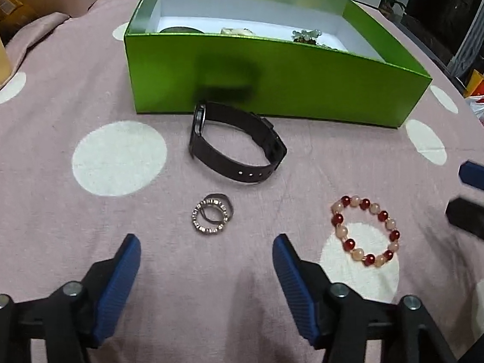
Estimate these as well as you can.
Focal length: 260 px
Q1. From this photo, how wide is the dark wristwatch?
(A) 262 millimeters
(B) 132 millimeters
(C) 521 millimeters
(D) 66 millimeters
A1. D

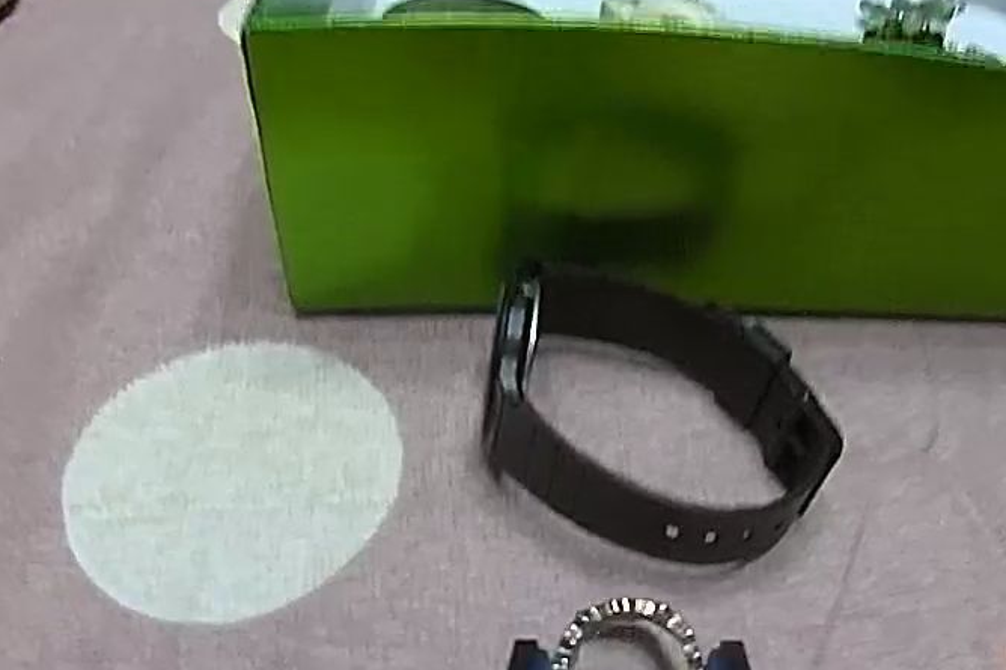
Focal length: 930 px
Q2. From this photo, how wide is the black watch?
(A) 143 millimeters
(B) 65 millimeters
A2. B

